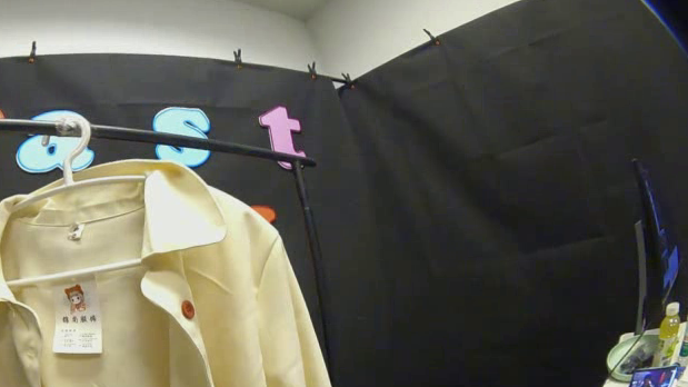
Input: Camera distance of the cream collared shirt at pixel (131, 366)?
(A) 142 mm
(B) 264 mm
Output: (B)
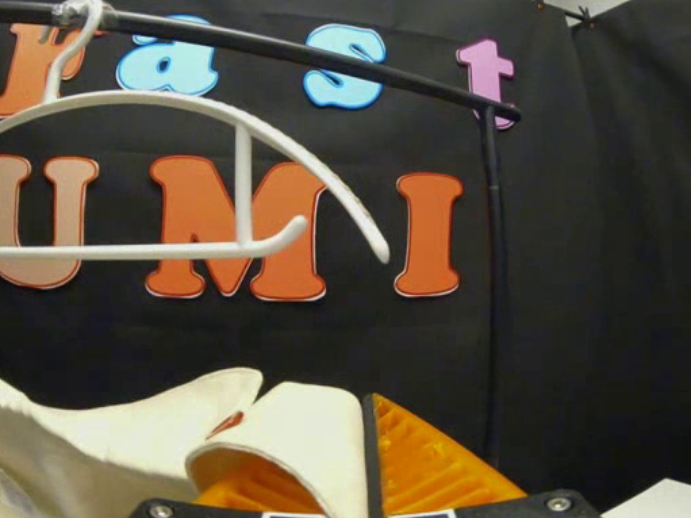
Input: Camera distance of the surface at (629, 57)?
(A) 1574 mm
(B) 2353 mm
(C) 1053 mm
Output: (C)
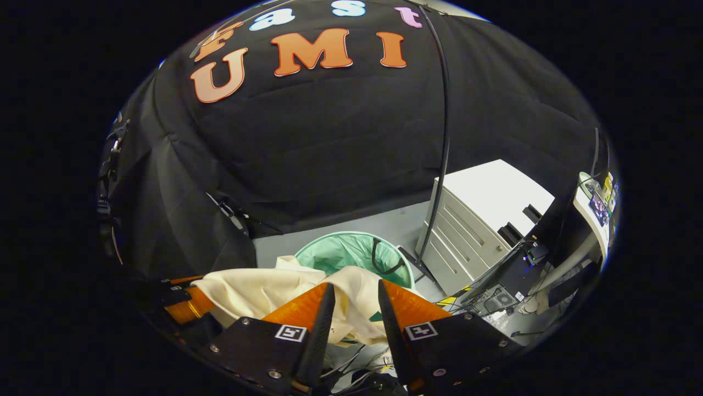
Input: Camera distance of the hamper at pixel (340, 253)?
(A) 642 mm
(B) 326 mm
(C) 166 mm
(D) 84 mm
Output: (A)
